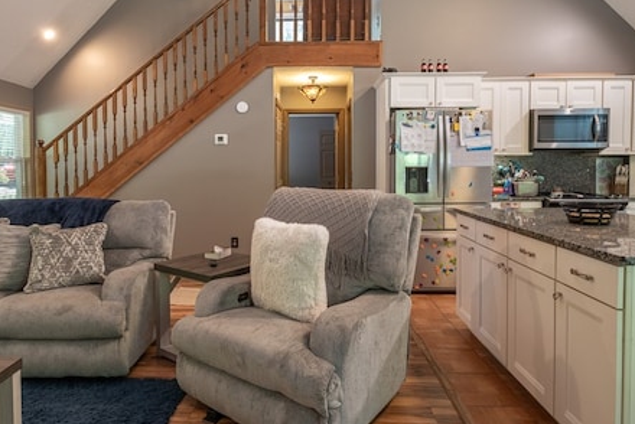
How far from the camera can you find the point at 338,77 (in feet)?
16.8

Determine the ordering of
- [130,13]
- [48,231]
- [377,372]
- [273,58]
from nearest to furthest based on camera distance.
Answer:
1. [377,372]
2. [48,231]
3. [273,58]
4. [130,13]

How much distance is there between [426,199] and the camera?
4.00m

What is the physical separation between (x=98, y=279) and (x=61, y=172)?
3.61m

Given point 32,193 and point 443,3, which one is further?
point 32,193

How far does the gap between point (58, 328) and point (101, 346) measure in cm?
25

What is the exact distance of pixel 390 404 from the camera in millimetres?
2229

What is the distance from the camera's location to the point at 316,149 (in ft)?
29.1

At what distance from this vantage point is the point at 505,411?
7.22 ft

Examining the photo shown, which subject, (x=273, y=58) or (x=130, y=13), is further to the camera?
(x=130, y=13)

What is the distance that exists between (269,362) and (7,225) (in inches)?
78.3

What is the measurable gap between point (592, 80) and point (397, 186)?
231 cm

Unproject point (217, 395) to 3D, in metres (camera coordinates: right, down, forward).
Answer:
(-0.47, 0.84, 1.95)

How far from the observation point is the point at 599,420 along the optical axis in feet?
5.44

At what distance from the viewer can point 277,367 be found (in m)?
1.67

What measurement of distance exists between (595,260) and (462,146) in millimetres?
2488

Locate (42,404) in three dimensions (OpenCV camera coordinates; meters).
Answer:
(-1.39, 0.96, 2.10)

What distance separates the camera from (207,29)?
16.2 ft

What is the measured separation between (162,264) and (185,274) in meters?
0.24

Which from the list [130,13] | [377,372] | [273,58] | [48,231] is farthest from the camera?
[130,13]

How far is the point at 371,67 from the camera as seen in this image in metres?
4.54

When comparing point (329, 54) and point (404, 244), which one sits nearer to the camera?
point (404, 244)

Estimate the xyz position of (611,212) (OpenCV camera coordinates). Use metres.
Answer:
(1.54, -0.01, 2.25)
